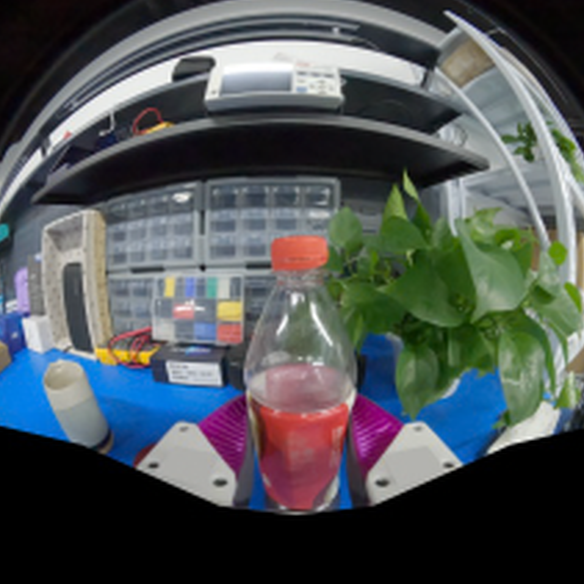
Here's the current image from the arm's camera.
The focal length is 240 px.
What's the depth of the blue table at pixel [125, 416] in this frame?
Answer: 26cm
What's the depth of the leafy green plant at pixel [463, 286] in this frame?
Answer: 16cm
What's the depth of the red-orange cap at pixel [303, 256] in this frame?
Answer: 10cm
